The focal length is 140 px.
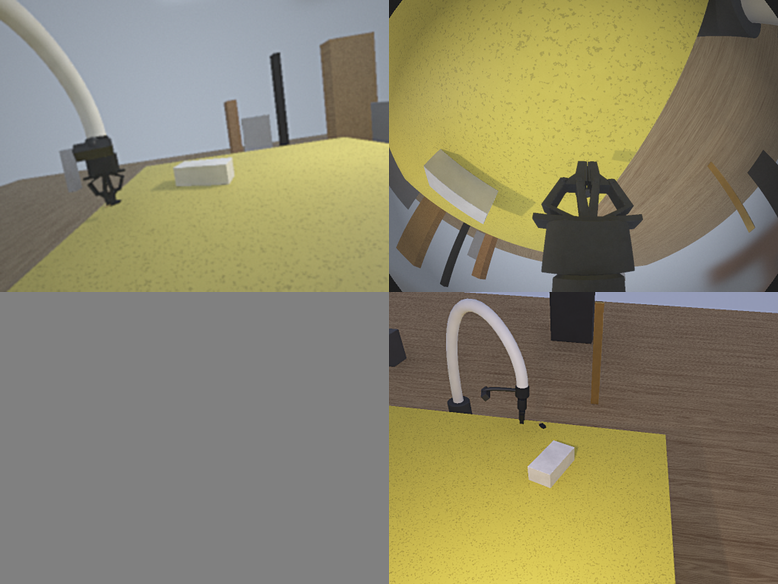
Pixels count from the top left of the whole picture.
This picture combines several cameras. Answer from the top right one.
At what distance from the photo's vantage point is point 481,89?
0.137 meters

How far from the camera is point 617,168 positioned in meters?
0.198

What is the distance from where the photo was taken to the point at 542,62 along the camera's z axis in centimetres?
12.5

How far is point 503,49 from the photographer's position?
4.46 inches

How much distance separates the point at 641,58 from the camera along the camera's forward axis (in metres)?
0.119

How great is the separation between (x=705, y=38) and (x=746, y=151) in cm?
144.8

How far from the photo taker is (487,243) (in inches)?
40.35

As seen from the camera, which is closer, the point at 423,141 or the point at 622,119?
the point at 622,119

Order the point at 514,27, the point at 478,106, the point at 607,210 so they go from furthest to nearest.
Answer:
the point at 607,210, the point at 478,106, the point at 514,27

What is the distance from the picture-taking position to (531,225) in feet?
1.042

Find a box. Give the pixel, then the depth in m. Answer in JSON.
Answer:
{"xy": [459, 186], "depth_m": 0.185}

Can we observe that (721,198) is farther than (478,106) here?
Yes

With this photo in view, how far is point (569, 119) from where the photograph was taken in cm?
16.0

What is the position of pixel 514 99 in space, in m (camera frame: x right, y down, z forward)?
(-0.079, -0.053, 0.146)

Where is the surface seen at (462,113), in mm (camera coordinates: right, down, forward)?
(-174, -47, 152)

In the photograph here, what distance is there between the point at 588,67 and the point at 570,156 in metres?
0.110

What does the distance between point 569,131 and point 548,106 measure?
3.9 centimetres

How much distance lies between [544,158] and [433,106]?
0.221m
